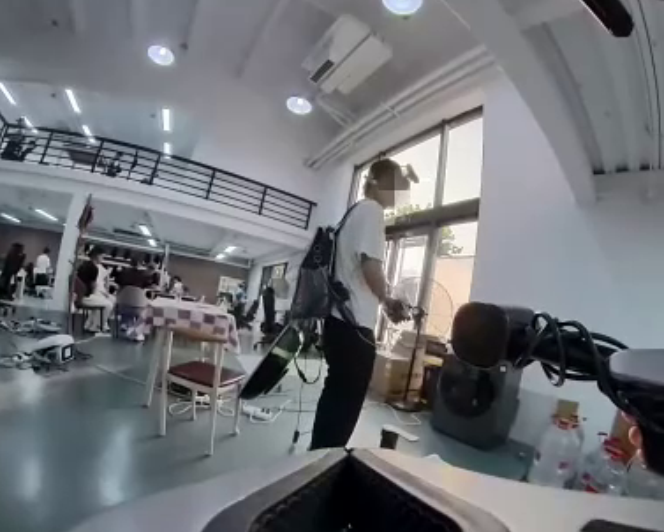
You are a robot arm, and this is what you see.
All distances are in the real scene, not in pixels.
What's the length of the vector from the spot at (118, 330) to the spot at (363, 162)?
about 5.96 meters
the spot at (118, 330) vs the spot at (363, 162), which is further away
the spot at (363, 162)
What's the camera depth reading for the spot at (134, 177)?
about 5.09 meters
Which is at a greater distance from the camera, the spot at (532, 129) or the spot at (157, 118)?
the spot at (157, 118)
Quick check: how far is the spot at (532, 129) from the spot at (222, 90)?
about 6.10 meters
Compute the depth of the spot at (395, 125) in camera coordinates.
about 4.95 meters
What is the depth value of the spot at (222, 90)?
about 5.56 meters
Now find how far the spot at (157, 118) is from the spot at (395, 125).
about 5.29 meters
